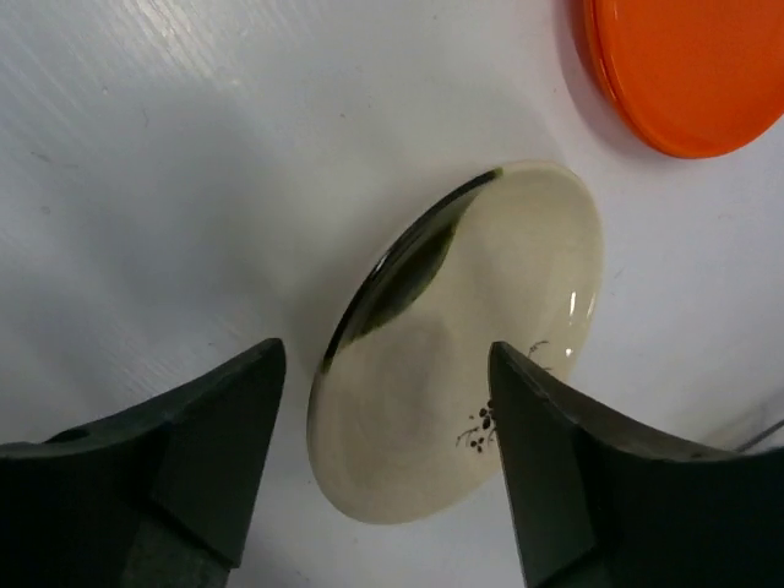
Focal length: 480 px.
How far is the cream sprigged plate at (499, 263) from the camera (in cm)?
21.0
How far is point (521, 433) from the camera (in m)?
0.10
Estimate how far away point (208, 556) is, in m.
0.09
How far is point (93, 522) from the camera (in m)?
0.06
